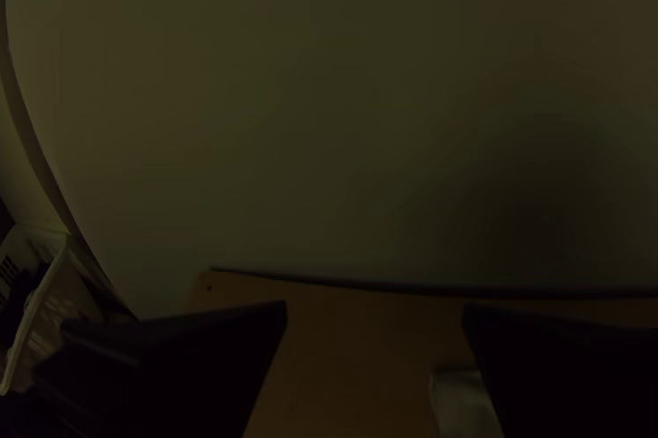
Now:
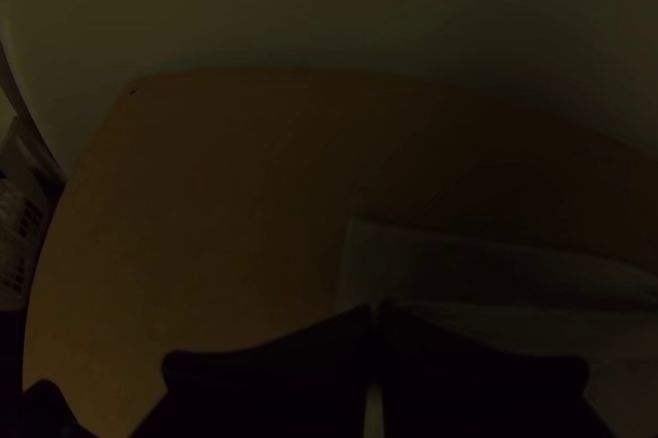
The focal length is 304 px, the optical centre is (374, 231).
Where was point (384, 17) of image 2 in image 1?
[440, 245]
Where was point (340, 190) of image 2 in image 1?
[412, 418]
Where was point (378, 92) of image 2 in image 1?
[436, 318]
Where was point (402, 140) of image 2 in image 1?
[456, 368]
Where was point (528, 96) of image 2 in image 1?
[559, 282]
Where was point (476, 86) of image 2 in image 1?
[515, 284]
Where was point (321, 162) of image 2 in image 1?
[396, 395]
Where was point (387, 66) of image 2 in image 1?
[440, 279]
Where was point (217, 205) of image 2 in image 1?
[319, 428]
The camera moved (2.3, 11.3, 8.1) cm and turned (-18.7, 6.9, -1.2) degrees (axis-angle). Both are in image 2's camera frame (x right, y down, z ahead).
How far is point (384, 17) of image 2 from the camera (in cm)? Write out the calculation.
In image 1: (440, 245)
Lens distortion: too large to triangulate
Estimated depth ~ 23.3 cm
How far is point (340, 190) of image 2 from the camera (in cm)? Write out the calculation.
In image 1: (412, 418)
Lens distortion: too large to triangulate
Estimated depth ~ 19.9 cm
